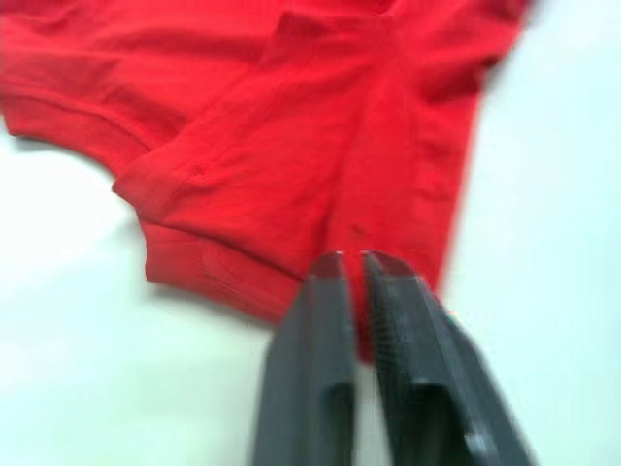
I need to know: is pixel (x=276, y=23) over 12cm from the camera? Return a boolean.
True
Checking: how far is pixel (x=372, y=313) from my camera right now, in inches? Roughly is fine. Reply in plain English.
The camera is separated from pixel (x=372, y=313) by 3in.
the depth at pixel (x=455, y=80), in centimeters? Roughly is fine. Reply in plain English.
The distance between the lens and pixel (x=455, y=80) is 15cm.
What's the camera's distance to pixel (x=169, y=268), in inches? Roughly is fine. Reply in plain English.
In this image, the depth of pixel (x=169, y=268) is roughly 5in.
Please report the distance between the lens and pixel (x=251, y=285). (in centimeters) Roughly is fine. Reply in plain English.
The camera sees pixel (x=251, y=285) at a depth of 11cm.
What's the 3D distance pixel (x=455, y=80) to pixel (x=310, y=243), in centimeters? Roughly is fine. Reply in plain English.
Taking depth into account, pixel (x=455, y=80) and pixel (x=310, y=243) are 10cm apart.
